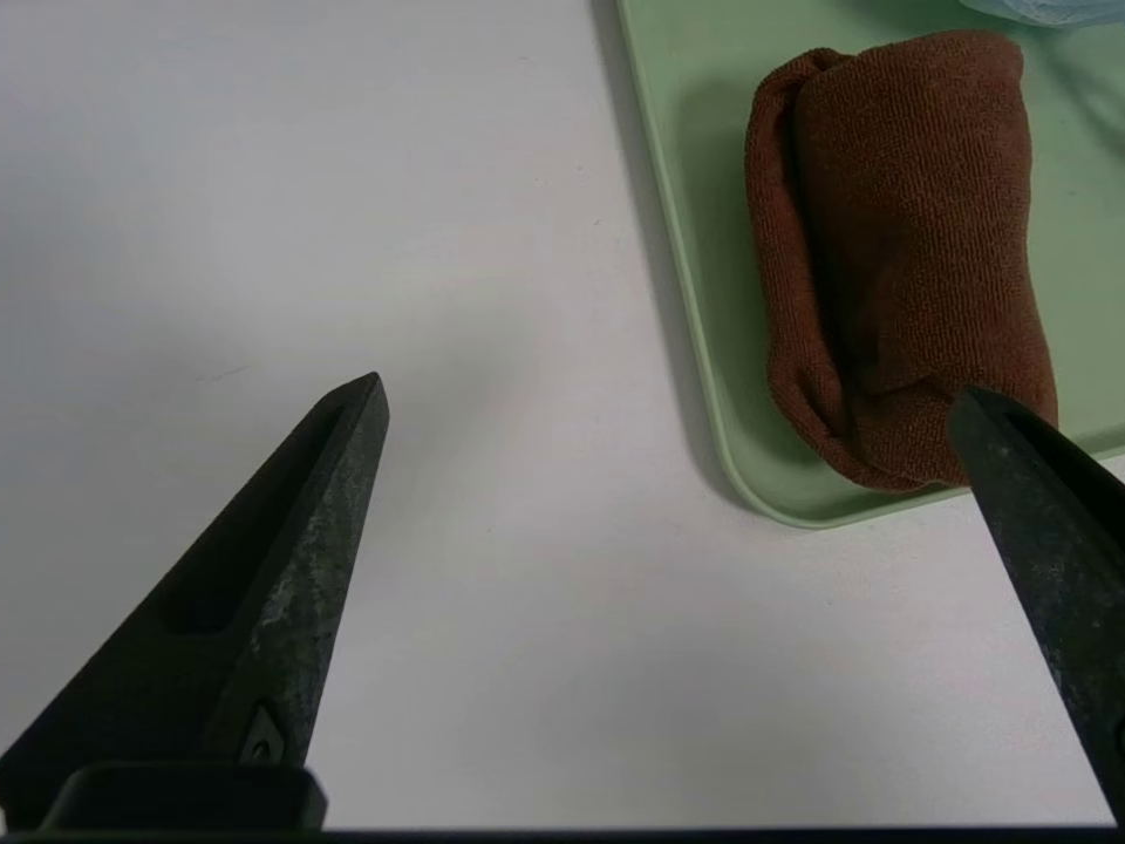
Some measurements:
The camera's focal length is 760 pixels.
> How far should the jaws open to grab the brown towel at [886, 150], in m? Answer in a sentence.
The brown towel at [886, 150] has a width of 0.072 m.
